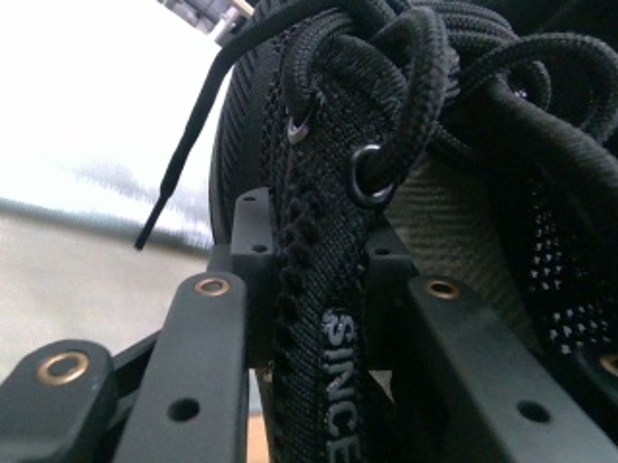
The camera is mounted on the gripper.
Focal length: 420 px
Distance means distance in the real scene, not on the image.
[request] How far would I have to move to get from point <29, 301> to point <333, 321> in a straight line?
[reply] about 30.5 cm
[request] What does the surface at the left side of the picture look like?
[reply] It is a pale, whitish surface with a bright, glare-lit area toward the top.
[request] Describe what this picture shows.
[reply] A close-up of a black lace-up shoe with metal eyelets and the word "SINCE" on it, with the dark jaws of a gripper on either side of part of the shoe.
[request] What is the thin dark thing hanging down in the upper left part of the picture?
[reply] It is the loose end of a black shoelace.
[request] Give the depth of point <406, 228> relative to the camera.
[reply] about 13.8 cm
[request] How long would a straight line from the eyelet strip seen at <331, 319> to point <37, 68> be?
[reply] about 54.2 cm
